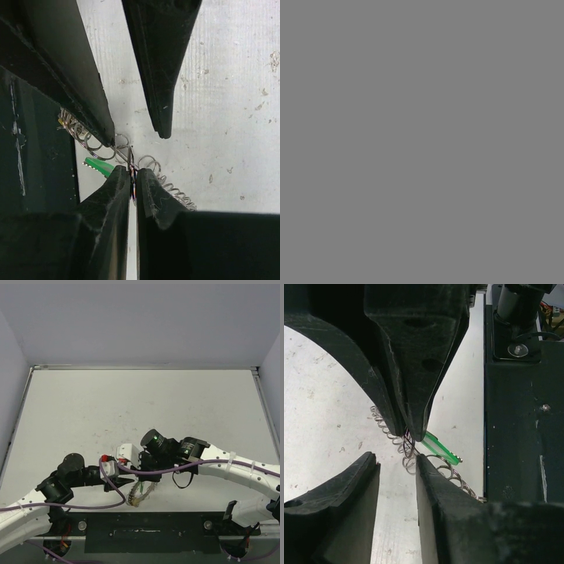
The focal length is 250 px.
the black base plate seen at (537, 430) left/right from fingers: right by 17.4 cm
